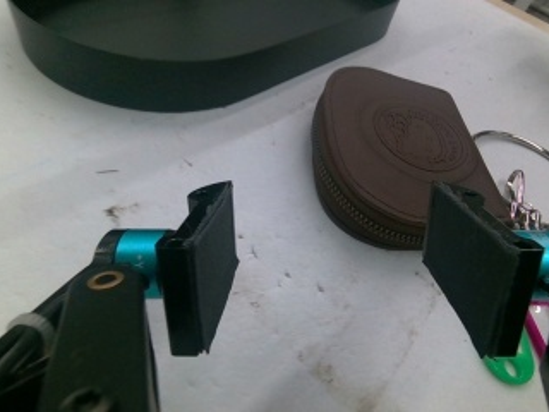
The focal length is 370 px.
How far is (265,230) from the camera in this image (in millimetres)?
157

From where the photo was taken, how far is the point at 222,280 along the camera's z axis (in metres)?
0.09

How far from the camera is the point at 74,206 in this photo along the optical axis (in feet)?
0.49

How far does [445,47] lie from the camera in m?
0.32

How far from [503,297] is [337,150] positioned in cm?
10.1

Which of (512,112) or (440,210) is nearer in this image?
(440,210)

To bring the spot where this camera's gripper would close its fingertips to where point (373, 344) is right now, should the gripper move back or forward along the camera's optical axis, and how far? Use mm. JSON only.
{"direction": "forward", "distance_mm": 21}

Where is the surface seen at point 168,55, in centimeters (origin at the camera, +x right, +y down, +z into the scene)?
(-6.4, -9.1, 22.9)

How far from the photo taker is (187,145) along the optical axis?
0.18 m

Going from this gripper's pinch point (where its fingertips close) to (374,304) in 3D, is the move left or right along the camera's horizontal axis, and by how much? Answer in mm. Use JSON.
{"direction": "right", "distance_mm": 22}

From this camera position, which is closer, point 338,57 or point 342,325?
point 342,325

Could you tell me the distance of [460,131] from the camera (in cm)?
18.8

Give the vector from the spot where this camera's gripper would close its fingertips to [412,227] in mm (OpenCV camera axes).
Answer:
(38, 2, 36)

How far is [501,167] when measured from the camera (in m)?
0.22

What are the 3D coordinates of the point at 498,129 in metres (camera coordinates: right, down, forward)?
(0.156, -0.053, 0.248)

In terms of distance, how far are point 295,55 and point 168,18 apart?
99mm

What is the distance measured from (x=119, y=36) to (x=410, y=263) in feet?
0.70

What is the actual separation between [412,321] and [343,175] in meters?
0.06

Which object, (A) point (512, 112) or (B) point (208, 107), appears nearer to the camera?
(B) point (208, 107)

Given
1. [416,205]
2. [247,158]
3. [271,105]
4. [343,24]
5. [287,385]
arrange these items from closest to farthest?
[287,385] < [416,205] < [247,158] < [271,105] < [343,24]

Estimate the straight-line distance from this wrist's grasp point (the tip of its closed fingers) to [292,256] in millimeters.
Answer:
43

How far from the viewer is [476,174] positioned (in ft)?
0.55

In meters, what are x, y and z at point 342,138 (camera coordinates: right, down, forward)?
(0.030, -0.030, 0.163)

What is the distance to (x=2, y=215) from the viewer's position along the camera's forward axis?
141 millimetres

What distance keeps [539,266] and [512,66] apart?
34.0cm

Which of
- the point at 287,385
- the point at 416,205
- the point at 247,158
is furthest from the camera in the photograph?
the point at 247,158

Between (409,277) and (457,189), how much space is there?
0.229 feet
